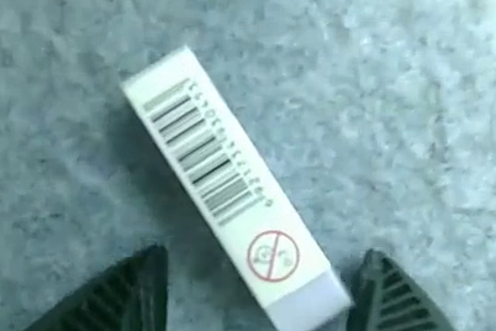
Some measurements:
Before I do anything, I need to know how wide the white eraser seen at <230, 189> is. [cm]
approximately 1.5 centimetres
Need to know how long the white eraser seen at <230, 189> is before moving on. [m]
approximately 0.059 metres
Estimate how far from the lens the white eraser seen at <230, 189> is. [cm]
approximately 10.7 centimetres
